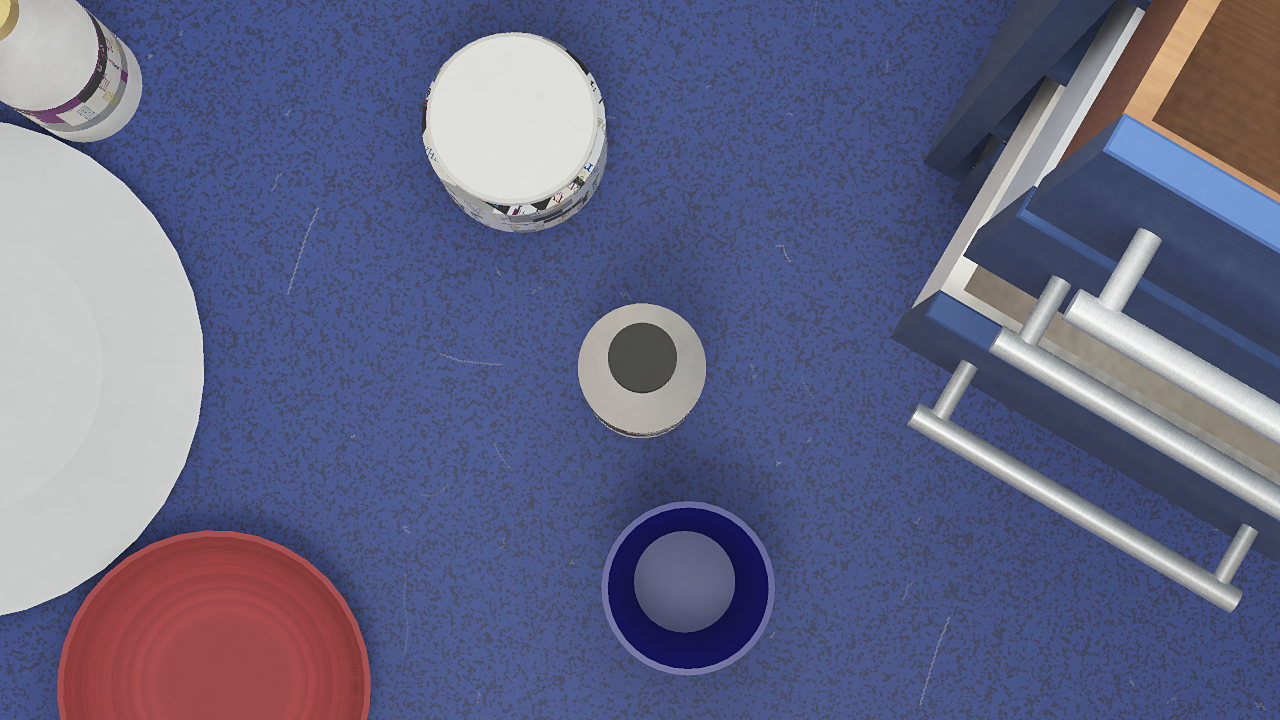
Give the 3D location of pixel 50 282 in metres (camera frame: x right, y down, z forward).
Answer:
(-0.305, -0.040, 1.394)

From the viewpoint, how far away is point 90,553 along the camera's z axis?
1.374m

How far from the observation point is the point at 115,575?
4.435ft

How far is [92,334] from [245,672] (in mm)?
192

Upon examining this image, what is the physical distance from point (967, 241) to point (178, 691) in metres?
0.514

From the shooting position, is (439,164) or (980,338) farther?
(439,164)

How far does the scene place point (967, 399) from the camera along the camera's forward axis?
1395mm

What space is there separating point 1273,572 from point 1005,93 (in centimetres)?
38.0

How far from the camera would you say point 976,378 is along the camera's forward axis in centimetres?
117.5

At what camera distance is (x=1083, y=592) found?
1390 millimetres

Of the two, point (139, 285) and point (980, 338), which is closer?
point (980, 338)

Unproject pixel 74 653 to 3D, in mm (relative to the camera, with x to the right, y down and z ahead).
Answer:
(-284, 147, 1354)

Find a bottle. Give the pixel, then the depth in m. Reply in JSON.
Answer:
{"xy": [641, 370], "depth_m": 1.165}

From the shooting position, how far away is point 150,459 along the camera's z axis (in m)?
1.379

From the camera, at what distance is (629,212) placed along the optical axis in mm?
1400

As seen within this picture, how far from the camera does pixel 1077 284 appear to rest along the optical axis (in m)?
0.962

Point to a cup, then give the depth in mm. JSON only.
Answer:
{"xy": [688, 588], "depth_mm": 1386}

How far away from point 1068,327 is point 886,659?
25.3 centimetres
